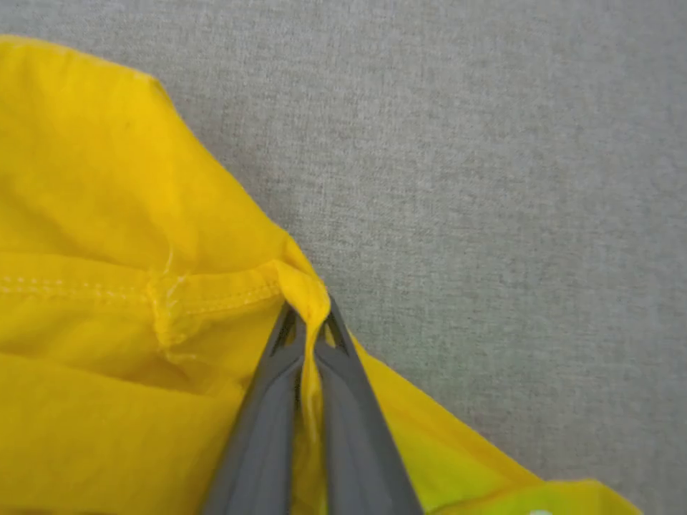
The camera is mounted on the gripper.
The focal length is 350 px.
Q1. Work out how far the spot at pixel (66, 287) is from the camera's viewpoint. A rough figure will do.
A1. 9 cm.

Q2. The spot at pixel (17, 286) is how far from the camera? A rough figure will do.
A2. 9 cm.

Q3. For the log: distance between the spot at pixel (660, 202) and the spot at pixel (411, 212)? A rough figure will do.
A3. 10 cm.

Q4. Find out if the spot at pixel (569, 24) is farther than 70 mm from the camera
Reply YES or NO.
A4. YES.

